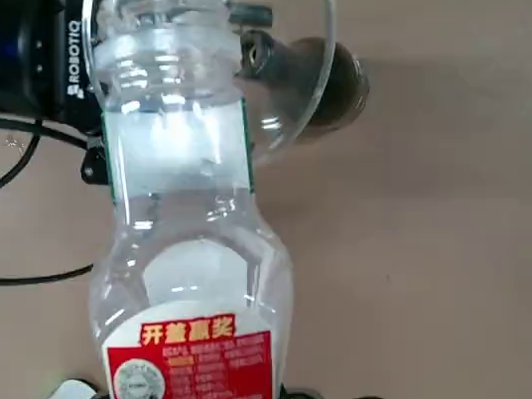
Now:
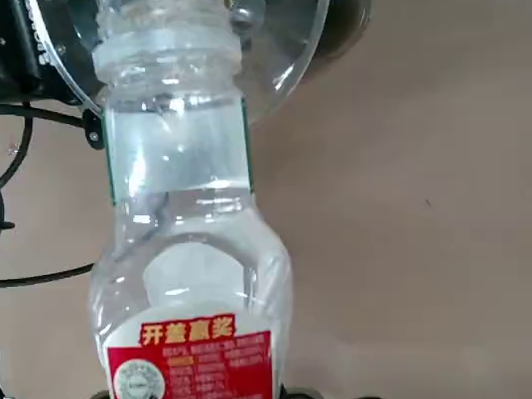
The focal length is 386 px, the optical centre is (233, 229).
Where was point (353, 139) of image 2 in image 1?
[334, 208]
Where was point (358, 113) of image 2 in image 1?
[342, 186]
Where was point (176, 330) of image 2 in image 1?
moved
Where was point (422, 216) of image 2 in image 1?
[382, 292]
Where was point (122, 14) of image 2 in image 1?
moved
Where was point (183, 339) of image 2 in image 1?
moved
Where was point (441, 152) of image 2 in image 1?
[408, 237]
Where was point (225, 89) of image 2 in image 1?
moved
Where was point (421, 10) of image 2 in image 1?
[411, 111]
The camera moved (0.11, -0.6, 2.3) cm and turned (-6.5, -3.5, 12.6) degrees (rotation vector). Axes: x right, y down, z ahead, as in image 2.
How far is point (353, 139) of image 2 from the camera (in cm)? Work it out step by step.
Same point in image 1: (334, 208)
Lens distortion: small
Without the rotation = (334, 208) rotated by (6.5, 3.5, -12.6) degrees = (349, 138)
Disparity in x = 349 - 353 = -4 px, too small to triangulate
Depth by eye ≈ 48.0 cm
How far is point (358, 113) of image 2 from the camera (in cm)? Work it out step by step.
Same point in image 1: (342, 186)
Lens distortion: small
Without the rotation = (342, 186) rotated by (6.5, 3.5, -12.6) degrees = (353, 113)
Disparity in x = 353 - 358 = -5 px, too small to triangulate
Depth by eye ≈ 46.6 cm
